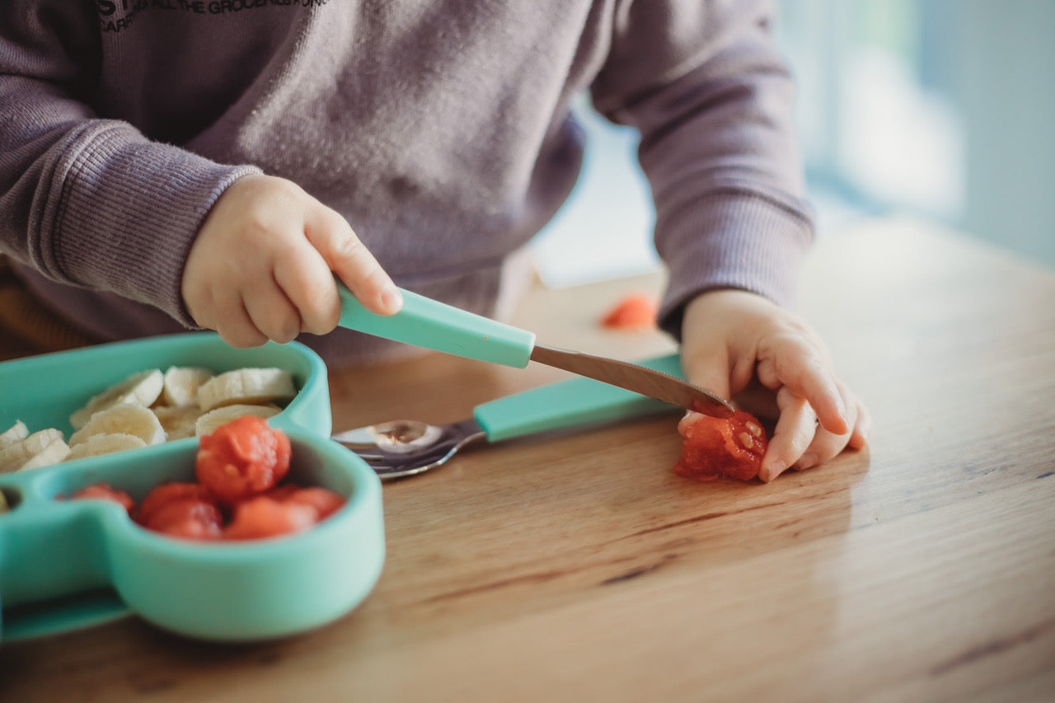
[request] If you measured straight from the mint green knife at [515, 349] to the red fruit chunk at [241, 459] with a ruler, what would you get? In cm, please. Roughly is fine.
[reply] Just about 9 cm.
[request] Tell me if the red fruit chunk at [241, 459] would slide into a 1 cm opening without touching the sides.
[reply] no
[request] Which is the more faraway one, the red fruit chunk at [241, 459] or the sliced banana at [246, 387]?
[reply] The sliced banana.
[request] So how far away from us is the banana slice at [123, 424] in this picture? In cm, please. Roughly is fine.
[reply] Somewhere near 38 cm.
[request] wondering how long the sliced banana at [246, 387] is
In cm, please. Roughly is fine.
[reply] around 3 cm
[request] Can you tell how far the ribbed cuff at [128, 213] is from the camera? In cm, please. Roughly is fine.
[reply] Roughly 39 cm from the viewpoint.
[request] distance camera the mint green knife
In cm, please. Roughly is fine.
[reply] Somewhere near 38 cm.
